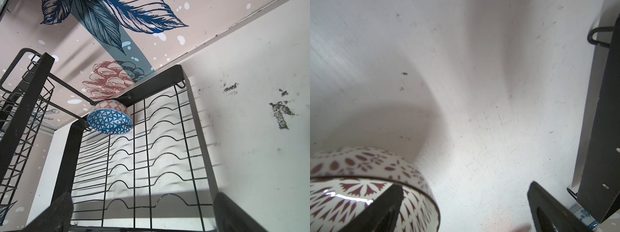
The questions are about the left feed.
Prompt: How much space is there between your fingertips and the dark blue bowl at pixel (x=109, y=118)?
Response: 29.8 cm

